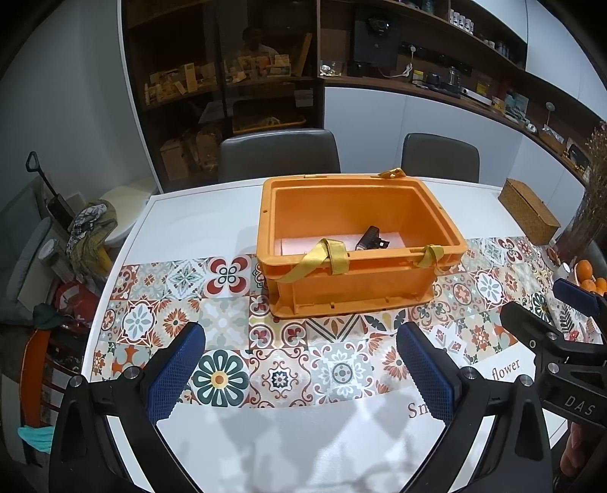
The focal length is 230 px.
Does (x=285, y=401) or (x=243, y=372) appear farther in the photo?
(x=243, y=372)

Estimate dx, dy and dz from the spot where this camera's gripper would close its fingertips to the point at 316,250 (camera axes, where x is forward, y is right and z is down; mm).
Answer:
(138, 18, -44)

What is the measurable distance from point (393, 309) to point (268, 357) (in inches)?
8.88

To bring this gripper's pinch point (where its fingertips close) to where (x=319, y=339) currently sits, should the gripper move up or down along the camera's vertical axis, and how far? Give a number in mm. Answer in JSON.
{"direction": "down", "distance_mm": 93}

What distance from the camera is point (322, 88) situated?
0.769m

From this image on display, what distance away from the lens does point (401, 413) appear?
0.860 ft

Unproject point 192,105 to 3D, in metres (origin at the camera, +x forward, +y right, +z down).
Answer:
(1.172, -0.716, -1.007)

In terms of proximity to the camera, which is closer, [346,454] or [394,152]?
[346,454]

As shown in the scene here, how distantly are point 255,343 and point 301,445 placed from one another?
0.174 m

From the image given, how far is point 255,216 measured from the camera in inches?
21.54

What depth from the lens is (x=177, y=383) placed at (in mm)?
78

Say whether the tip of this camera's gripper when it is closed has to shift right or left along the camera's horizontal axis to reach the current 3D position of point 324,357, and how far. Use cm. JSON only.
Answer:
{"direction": "right", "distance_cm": 3.5}

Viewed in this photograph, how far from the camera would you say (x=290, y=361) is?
327mm

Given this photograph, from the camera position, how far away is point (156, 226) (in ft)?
1.773

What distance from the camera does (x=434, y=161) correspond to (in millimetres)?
667

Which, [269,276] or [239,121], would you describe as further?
[239,121]

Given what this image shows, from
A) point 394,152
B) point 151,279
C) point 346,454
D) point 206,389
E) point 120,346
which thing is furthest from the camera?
point 394,152

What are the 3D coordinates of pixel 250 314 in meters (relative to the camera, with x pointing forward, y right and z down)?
(0.378, -0.084, 0.096)

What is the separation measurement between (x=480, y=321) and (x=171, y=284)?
621mm

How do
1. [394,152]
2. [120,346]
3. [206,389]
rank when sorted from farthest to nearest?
[394,152]
[120,346]
[206,389]

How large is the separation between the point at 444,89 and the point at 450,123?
0.995ft

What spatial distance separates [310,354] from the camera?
1.096ft

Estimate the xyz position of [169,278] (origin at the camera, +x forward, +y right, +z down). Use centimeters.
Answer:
(42.9, -27.3, 4.3)

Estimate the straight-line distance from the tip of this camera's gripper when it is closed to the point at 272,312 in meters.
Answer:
0.241

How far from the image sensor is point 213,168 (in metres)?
1.139

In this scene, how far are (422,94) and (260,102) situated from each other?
880mm

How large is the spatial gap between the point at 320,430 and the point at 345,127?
105.7 cm
